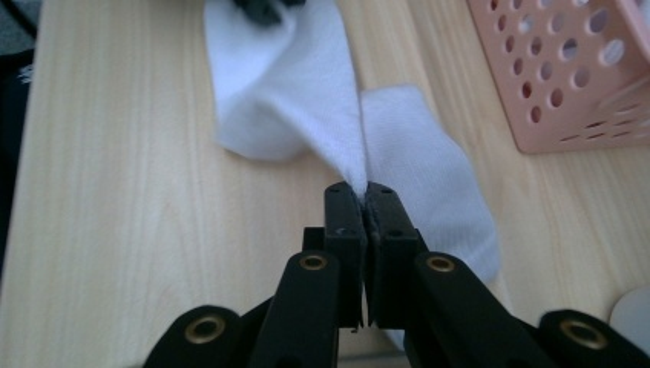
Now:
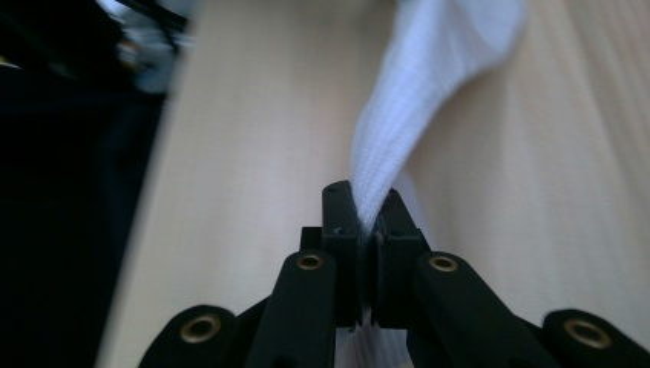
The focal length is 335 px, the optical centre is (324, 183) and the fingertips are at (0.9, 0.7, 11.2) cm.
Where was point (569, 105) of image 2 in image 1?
[407, 70]
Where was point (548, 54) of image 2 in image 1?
[392, 29]
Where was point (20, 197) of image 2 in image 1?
out of view
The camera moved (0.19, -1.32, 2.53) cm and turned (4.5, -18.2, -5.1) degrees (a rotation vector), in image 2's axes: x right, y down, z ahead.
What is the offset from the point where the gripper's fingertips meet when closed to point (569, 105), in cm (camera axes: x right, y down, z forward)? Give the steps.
Match in image 1: (407, 70)
Lens distortion: small, but there's too little parallax to triangulate reliably
Estimated depth: about 15.9 cm
Right of the camera: about 11.8 cm
Down from the camera: about -3.8 cm
Offset = (right, down, depth) - fingertips = (11.8, -3.8, 15.9) - (0.9, 0.7, 11.2) = (10.9, -4.5, 4.7) cm
Between the fingers? no
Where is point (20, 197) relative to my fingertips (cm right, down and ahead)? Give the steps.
Match in image 1: out of view, so can't triangulate
Estimated depth: about 21.0 cm
Right of the camera: about -19.3 cm
Down from the camera: about 0.8 cm
Offset = (right, down, depth) - fingertips = (-19.3, 0.8, 21.0) - (0.9, 0.7, 11.2) = (-20.2, 0.1, 9.8) cm
Between the fingers? no
